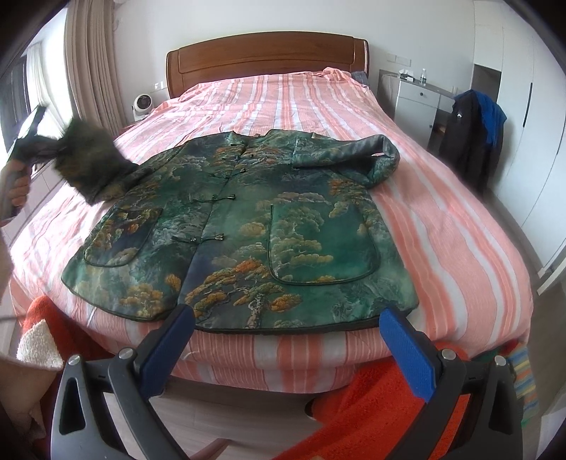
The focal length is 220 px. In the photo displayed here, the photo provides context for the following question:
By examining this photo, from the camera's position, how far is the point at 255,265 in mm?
248

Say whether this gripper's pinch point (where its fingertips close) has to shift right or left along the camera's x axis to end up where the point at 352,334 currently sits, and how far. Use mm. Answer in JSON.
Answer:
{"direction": "right", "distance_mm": 76}

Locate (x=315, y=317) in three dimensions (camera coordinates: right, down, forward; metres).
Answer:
(0.030, 0.074, 0.205)

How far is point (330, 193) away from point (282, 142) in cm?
27.2

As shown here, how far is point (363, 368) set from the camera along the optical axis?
0.779ft

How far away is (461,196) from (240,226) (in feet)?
1.68

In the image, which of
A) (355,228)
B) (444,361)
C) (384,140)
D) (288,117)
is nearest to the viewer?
(444,361)

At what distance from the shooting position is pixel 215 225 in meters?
0.29

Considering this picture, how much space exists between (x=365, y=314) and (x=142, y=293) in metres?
0.26

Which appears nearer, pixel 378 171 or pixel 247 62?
pixel 378 171

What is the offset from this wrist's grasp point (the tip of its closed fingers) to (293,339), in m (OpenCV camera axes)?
(0.008, 0.069, 0.090)

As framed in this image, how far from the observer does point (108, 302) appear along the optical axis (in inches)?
8.34

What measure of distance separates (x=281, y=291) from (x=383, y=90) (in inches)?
85.41

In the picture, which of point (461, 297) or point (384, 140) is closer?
point (461, 297)

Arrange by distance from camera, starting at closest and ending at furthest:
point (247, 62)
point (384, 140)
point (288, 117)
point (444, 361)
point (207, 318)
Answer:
1. point (444, 361)
2. point (207, 318)
3. point (384, 140)
4. point (288, 117)
5. point (247, 62)

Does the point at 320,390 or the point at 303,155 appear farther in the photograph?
the point at 303,155

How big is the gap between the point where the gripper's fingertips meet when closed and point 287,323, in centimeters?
8.6

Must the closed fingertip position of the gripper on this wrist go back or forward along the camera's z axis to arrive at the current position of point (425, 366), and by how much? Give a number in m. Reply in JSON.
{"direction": "back", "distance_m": 0.071}

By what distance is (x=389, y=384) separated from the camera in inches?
7.42

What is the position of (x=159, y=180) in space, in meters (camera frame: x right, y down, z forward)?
(-0.272, -0.134, 0.399)

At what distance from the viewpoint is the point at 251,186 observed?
0.35m

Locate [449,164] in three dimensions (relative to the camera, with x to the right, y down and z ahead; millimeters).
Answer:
(1322, -628, 1267)

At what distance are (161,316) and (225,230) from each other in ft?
0.46

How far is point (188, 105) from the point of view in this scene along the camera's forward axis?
48.07 inches

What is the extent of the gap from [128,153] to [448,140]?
2.09 m

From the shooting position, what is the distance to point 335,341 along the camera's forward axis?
0.22 meters

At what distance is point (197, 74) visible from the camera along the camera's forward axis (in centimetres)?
147.6
